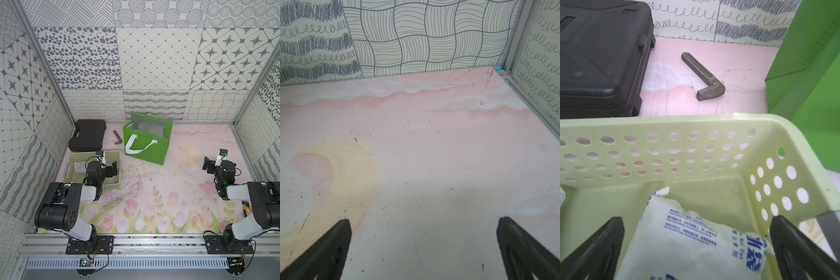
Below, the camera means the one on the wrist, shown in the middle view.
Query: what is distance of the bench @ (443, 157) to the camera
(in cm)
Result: About 22.3 cm.
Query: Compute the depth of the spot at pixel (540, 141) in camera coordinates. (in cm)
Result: About 23.3 cm.
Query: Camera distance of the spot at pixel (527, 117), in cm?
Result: About 26.8 cm.
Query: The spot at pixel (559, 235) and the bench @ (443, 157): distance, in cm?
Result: About 14.2 cm.
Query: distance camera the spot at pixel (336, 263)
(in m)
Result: About 0.076 m.
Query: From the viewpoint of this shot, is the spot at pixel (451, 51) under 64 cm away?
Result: Yes.
